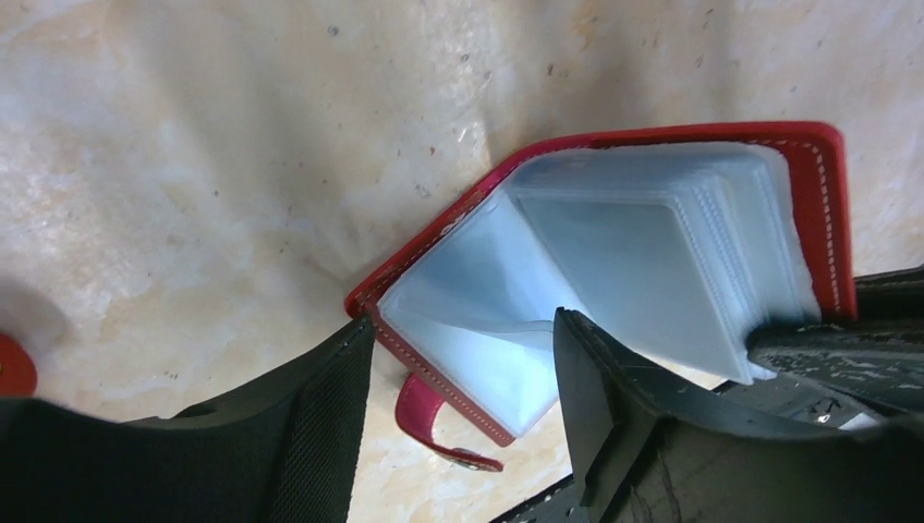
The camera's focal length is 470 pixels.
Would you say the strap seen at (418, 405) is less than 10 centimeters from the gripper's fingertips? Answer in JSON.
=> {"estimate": true}
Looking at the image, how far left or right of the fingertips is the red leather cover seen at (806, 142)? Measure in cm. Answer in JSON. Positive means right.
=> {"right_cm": 6.7}
